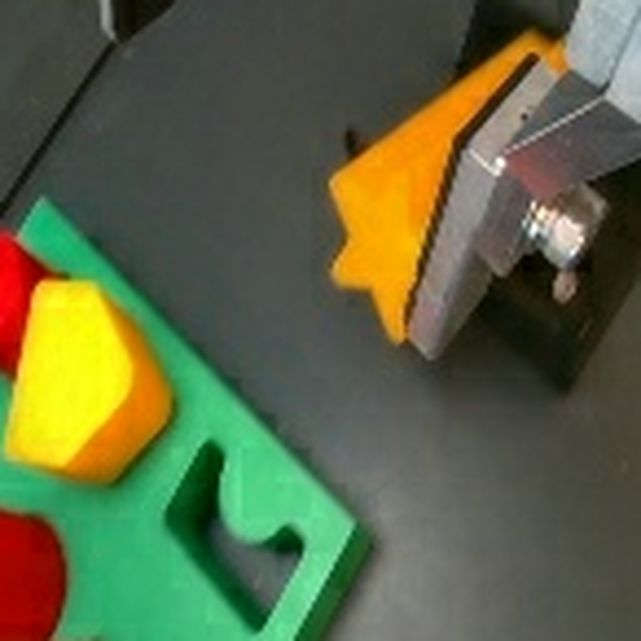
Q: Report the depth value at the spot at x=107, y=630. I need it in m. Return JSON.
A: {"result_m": 0.316}
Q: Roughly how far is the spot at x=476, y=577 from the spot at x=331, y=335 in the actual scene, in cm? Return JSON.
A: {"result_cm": 11.4}
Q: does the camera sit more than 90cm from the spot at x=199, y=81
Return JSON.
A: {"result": false}
